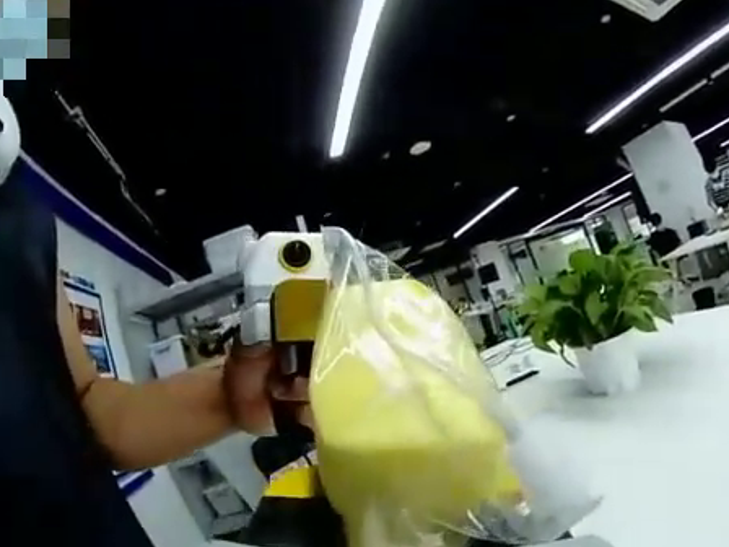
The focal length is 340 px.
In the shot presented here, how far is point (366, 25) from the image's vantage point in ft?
5.404

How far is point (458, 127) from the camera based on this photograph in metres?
3.366

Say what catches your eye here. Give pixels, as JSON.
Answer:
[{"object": "white table", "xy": [728, 468]}, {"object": "yellow silicone block", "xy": [394, 401]}, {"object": "clear plastic bag", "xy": [532, 492]}, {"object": "potted plant", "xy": [598, 319]}]

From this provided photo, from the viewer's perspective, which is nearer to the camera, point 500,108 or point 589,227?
point 500,108

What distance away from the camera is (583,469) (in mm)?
376

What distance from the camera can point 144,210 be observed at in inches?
115.38

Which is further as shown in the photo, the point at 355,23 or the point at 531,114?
the point at 531,114

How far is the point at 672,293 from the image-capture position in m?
2.753

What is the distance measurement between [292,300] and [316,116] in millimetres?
2907

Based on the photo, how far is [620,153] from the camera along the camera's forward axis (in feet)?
14.517

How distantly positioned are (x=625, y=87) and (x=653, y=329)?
13.170 ft

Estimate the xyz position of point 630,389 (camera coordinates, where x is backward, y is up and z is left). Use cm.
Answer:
(-52.9, -23.2, -55.6)

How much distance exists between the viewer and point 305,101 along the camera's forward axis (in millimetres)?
2478

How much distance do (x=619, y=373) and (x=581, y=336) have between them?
12.3 centimetres

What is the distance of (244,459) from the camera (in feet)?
4.120

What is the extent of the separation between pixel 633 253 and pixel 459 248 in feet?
16.955

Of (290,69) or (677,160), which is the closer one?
(290,69)

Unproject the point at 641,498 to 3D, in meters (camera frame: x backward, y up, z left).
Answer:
(-0.241, -0.266, -0.331)
